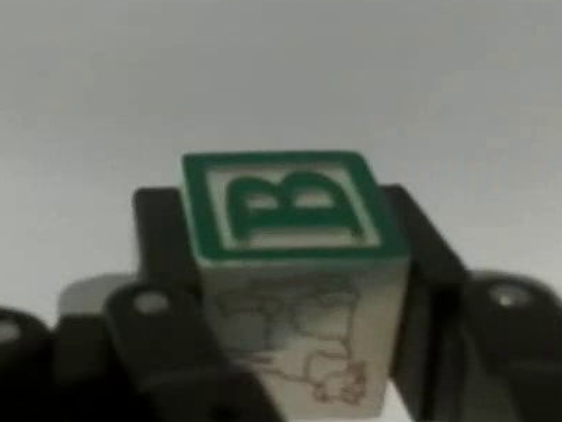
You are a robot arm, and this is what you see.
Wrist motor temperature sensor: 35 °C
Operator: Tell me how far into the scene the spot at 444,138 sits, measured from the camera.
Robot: 0.27 metres
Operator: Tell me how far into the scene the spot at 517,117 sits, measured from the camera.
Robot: 0.27 metres
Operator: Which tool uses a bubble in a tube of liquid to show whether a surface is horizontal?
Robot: A spirit level
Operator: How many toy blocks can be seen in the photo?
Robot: Just one
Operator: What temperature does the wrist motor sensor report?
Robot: The wrist motor sensor reports 35 °C.
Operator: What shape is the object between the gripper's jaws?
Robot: It is shaped like a cube.
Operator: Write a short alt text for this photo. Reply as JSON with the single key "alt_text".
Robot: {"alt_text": "A toy alphabet block with a green letter B on top, held between the dark jaws of a gripper against a pale grey background."}
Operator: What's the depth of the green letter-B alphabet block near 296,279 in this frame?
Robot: 0.15 metres
